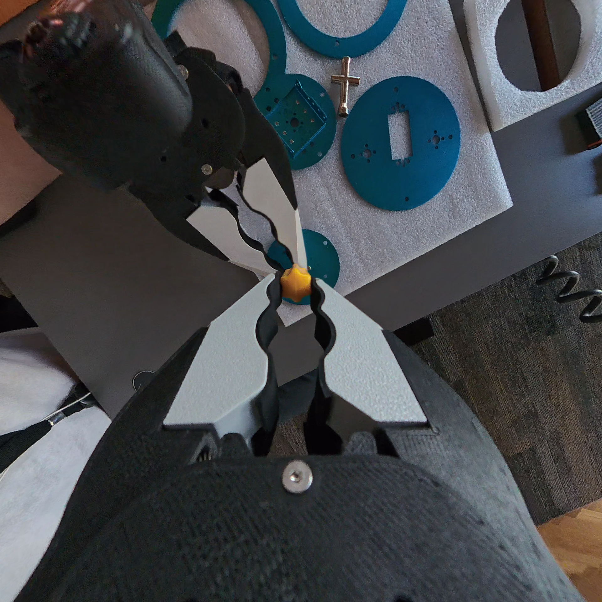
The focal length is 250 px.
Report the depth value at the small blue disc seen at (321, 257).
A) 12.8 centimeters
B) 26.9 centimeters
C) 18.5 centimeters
B)
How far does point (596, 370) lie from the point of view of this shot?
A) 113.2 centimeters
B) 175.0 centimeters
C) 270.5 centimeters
A)
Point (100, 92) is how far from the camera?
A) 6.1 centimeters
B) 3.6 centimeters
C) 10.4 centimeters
A)
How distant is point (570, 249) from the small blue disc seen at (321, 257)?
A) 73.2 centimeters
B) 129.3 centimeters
B)
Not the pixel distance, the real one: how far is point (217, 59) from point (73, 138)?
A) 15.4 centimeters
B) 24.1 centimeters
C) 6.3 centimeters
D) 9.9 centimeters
B)
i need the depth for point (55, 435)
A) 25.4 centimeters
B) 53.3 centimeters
A)
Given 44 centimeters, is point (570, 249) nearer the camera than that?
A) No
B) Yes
A)
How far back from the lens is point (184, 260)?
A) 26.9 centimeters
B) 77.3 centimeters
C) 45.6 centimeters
A)
